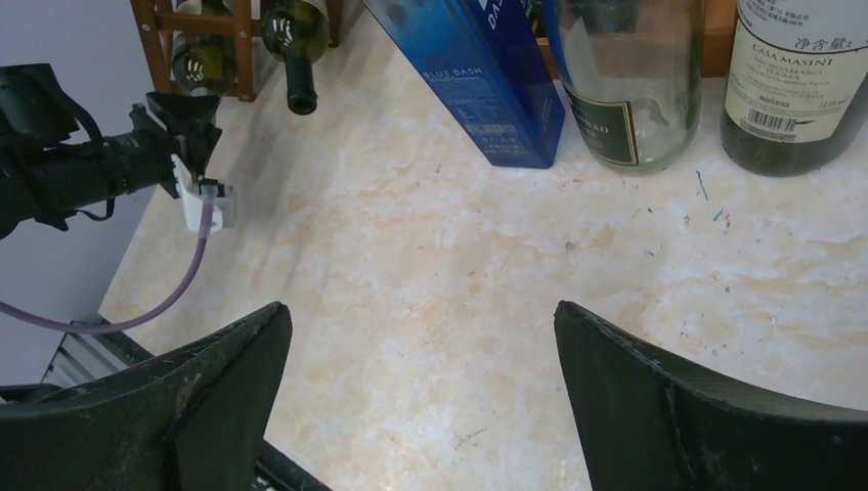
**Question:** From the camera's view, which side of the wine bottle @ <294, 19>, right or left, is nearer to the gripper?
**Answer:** Right.

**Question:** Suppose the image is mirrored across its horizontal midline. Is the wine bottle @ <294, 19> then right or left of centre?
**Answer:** Left.

